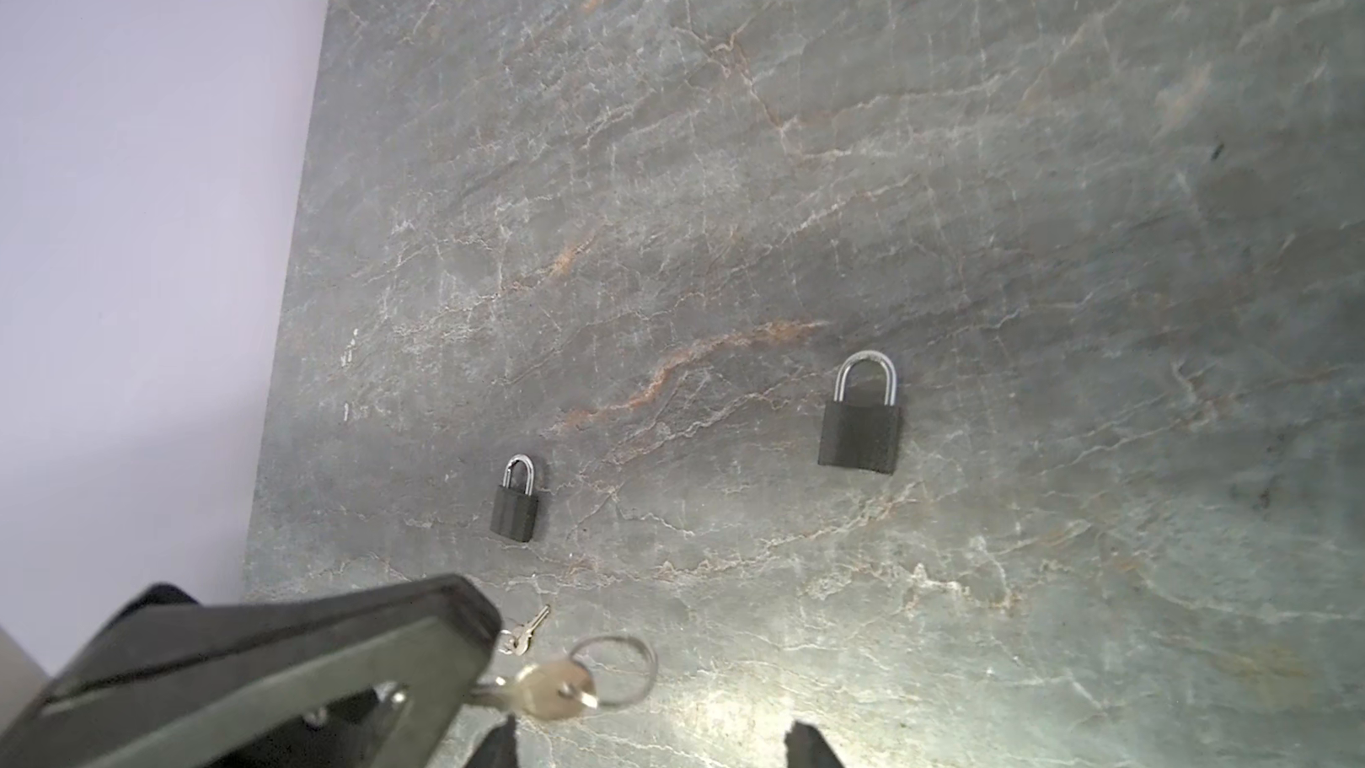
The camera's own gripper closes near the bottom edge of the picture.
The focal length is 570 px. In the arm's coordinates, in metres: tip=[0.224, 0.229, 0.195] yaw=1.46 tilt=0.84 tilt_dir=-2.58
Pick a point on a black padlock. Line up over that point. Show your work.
Black padlock: at (859, 426)
Going straight down, the gripper lands at: (891, 618)
Offset right in the image ≈ -0.006 m
Offset up in the image ≈ 0.077 m
Image right, in the arm's axes = (cos(yaw), sin(yaw)) = (cos(1.46), sin(1.46)) = (0.111, 0.994)
Image up, in the arm's axes = (-sin(yaw), cos(yaw)) = (-0.994, 0.111)
Move = offset right × image right + offset up × image up = -0.006 × (0.111, 0.994) + 0.077 × (-0.994, 0.111) = (-0.077, 0.003) m
Goal = tip + move = (0.224, 0.229) + (-0.077, 0.003) = (0.147, 0.232) m
Distance to move = √((-0.077)² + 0.003²) = 0.077 m
Already lined up (within 0.02 m)? 0.077 ≥ 0.02, so no
